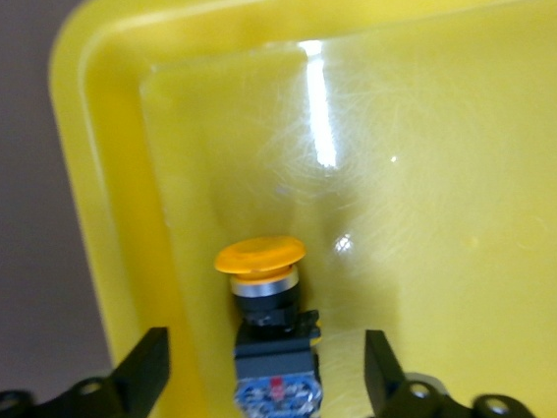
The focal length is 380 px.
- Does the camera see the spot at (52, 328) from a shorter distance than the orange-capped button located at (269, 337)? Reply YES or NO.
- NO
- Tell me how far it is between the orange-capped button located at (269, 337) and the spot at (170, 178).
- approximately 8.7 cm
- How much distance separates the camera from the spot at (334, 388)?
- approximately 19.1 cm
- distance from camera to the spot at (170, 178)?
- approximately 18.3 cm
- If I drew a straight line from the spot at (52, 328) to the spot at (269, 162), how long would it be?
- approximately 13.5 cm
